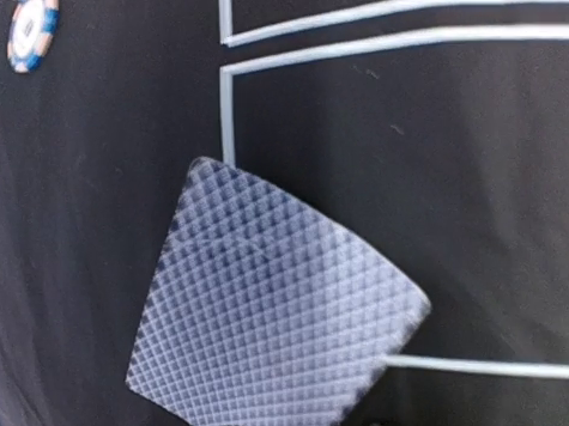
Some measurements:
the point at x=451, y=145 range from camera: 7.5cm
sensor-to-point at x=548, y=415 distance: 6.8cm
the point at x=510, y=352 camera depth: 7.2cm
